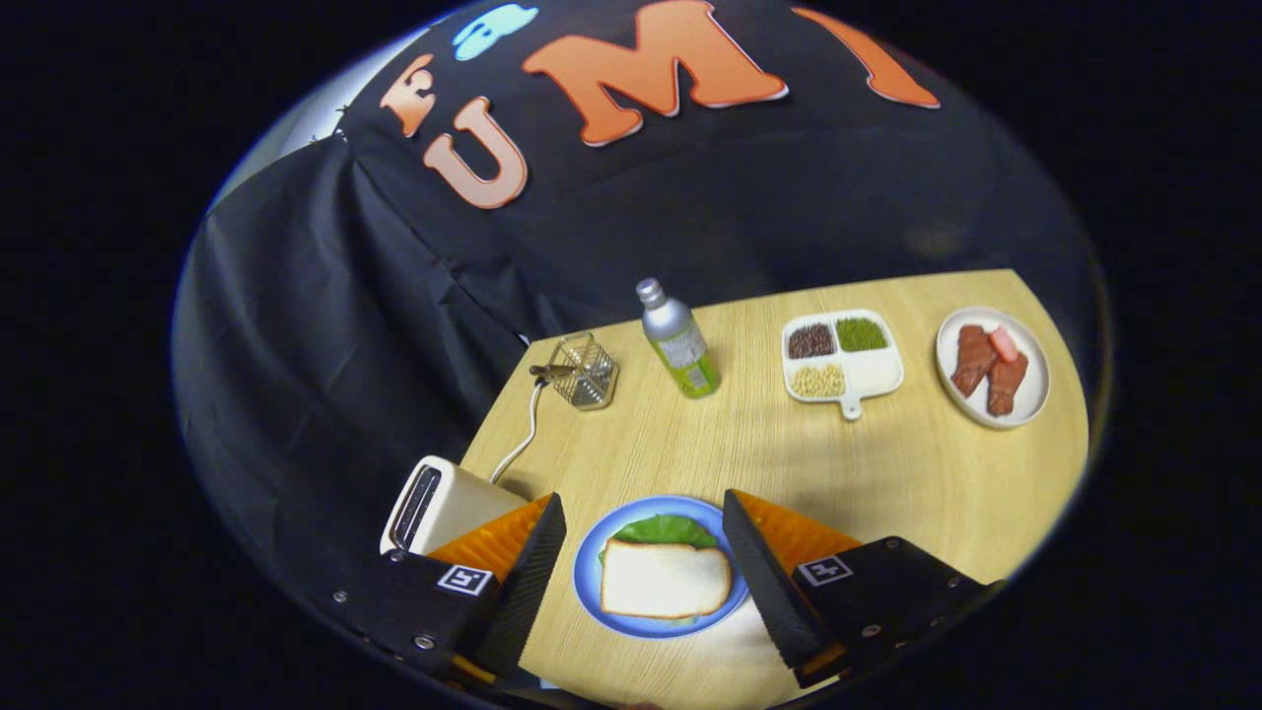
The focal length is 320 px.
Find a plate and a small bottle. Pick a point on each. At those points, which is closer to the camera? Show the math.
Plate: pixel (694, 509), depth ≈ 30.7 cm
Small bottle: pixel (672, 331), depth ≈ 36.5 cm
Compare the depths: 30.7 < 36.5
Answer: plate
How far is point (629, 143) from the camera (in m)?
0.398
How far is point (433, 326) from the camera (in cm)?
86.8
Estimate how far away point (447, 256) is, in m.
0.824
